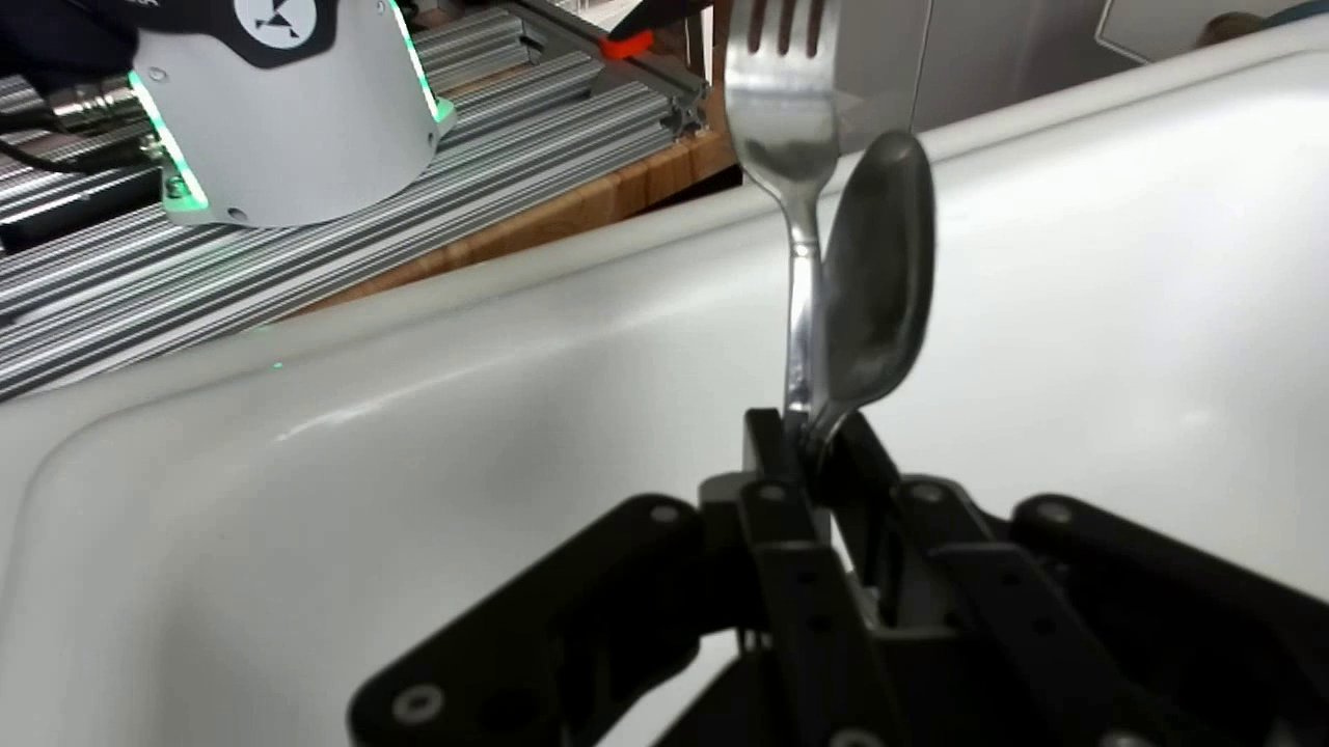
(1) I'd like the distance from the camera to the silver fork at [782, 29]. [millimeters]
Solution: About 164 mm.
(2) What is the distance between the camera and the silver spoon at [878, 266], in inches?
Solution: About 5.8 in.
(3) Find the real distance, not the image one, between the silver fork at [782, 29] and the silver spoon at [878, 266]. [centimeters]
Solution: About 5.8 cm.
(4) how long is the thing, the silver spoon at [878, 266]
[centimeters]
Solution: About 5.3 cm.
